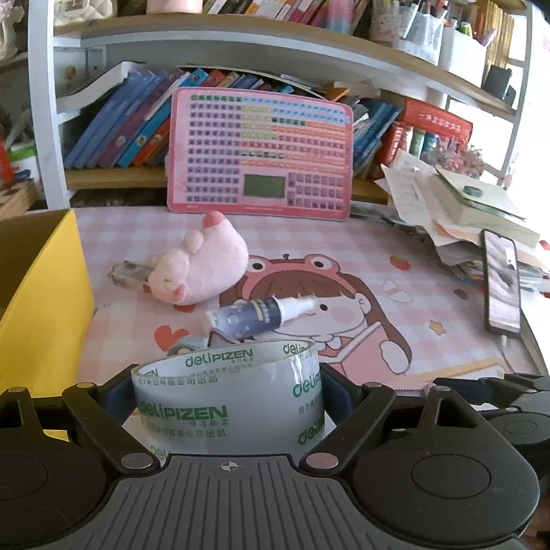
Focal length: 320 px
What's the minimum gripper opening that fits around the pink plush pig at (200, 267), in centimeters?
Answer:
approximately 6.5 centimeters
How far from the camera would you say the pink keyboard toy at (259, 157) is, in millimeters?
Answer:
approximately 490 millimeters
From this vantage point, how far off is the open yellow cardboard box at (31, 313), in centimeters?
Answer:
approximately 17.9 centimeters
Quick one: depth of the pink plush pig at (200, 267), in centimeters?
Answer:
approximately 30.7 centimeters
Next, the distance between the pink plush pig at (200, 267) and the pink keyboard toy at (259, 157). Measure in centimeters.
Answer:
approximately 28.2 centimeters
